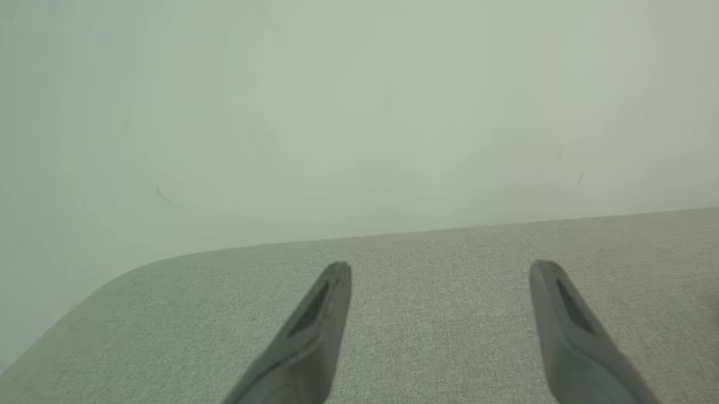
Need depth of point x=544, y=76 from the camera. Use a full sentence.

The estimated depth of point x=544, y=76 from the camera is 56.2 cm.

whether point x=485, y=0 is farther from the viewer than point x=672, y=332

yes

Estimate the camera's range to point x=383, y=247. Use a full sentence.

From where the picture was taken, point x=383, y=247 is about 44.8 cm away.

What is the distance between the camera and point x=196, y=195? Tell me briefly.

The camera's distance to point x=196, y=195 comes out to 65.0 cm.

